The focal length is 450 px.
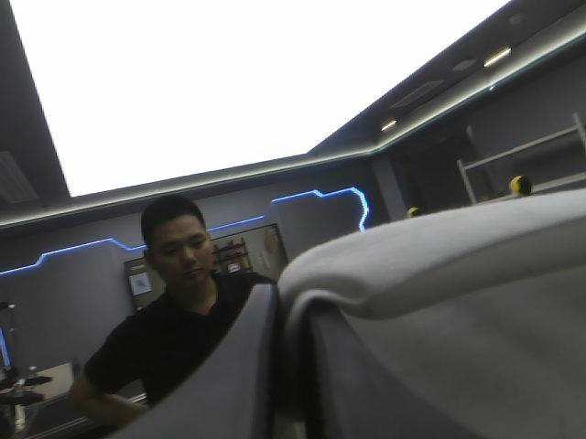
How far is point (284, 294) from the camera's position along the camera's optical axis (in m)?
0.11

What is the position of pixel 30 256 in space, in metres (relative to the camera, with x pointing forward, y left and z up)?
(5.008, 2.830, -0.654)

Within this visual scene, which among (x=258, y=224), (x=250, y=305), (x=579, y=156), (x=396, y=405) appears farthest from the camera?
(x=258, y=224)

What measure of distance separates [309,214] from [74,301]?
2.96 meters

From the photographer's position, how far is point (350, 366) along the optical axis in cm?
7.8

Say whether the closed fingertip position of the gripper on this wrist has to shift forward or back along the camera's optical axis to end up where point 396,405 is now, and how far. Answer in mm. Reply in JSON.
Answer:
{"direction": "back", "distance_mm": 54}

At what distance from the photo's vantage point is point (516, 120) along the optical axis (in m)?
4.62

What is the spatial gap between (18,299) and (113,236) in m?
1.15

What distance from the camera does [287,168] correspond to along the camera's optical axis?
602.7cm

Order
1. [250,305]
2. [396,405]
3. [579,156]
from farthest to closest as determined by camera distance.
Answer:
[579,156] → [250,305] → [396,405]

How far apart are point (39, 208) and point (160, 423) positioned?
18.996 feet

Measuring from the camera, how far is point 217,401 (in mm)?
67

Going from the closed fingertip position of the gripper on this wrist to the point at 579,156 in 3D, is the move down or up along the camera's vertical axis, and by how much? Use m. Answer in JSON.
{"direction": "up", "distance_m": 0.393}

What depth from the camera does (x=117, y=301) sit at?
5.03 m

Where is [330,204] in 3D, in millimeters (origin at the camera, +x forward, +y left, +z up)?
(6193, -560, -102)

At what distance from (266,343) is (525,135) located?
507.5 cm

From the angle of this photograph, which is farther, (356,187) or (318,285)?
(356,187)

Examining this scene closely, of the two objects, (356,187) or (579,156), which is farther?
(356,187)

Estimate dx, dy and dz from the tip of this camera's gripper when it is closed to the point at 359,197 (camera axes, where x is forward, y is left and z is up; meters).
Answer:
(6.216, -0.981, 0.030)

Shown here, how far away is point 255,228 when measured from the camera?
580.4cm

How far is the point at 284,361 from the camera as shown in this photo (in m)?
0.11

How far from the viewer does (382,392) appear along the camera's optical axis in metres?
0.07

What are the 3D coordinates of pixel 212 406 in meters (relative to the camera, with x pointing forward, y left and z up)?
(0.066, 0.011, -0.030)

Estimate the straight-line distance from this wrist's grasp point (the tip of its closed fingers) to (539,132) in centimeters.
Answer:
497.7

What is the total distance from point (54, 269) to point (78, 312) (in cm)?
56.3

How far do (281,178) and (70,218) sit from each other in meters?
2.63

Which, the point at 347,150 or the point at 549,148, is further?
the point at 347,150
